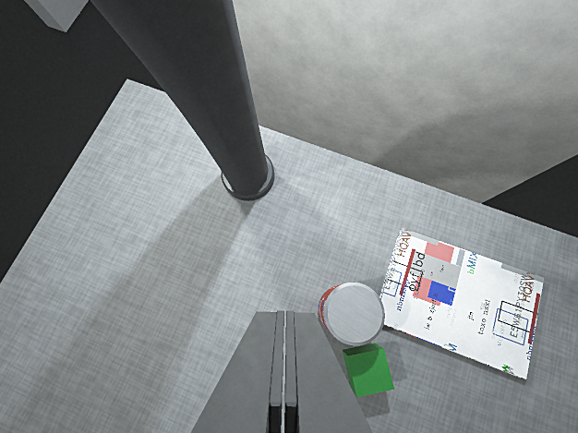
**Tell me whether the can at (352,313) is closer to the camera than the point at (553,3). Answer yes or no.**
Yes

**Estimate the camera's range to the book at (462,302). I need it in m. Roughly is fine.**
0.46 metres

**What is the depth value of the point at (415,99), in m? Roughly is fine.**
0.71 metres

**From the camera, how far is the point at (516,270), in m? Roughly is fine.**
0.47 metres

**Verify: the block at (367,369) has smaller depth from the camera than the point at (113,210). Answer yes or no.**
Yes

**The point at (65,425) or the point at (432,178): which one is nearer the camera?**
The point at (65,425)

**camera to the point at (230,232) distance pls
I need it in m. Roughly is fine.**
0.51 metres

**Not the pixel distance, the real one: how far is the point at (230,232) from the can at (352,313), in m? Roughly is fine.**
0.24 metres

